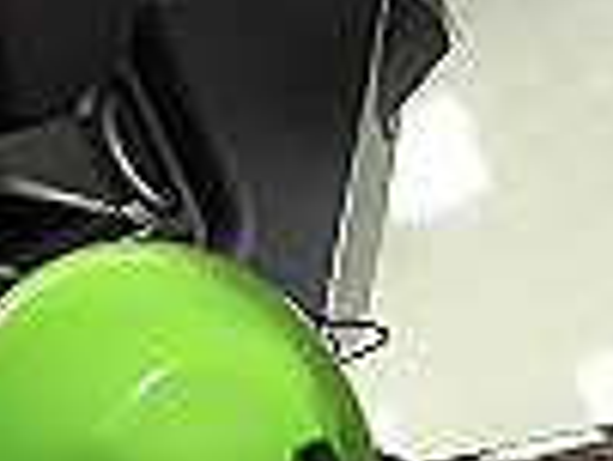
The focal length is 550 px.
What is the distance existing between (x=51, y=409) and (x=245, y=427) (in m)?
0.068

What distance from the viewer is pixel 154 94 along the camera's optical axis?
452 mm

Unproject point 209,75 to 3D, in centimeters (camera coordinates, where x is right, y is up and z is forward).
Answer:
(-8.2, 13.1, 45.7)

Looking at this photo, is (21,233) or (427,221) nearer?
(21,233)

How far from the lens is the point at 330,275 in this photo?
451mm

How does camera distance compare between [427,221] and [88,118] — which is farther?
[427,221]

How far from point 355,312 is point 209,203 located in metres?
0.182

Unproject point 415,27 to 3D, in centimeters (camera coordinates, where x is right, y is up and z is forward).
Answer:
(9.0, 17.0, 46.4)

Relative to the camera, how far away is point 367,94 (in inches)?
16.93

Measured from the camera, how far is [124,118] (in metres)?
0.418

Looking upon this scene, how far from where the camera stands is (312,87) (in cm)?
43.9

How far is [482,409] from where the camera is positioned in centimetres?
81.4

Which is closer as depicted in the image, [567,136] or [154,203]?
[154,203]

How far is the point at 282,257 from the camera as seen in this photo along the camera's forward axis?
456 millimetres

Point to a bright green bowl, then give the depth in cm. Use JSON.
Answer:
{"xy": [130, 397], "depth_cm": 19.8}

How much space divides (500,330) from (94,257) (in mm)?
709

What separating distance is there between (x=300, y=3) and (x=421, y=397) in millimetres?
608

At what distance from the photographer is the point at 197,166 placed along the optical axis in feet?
1.522
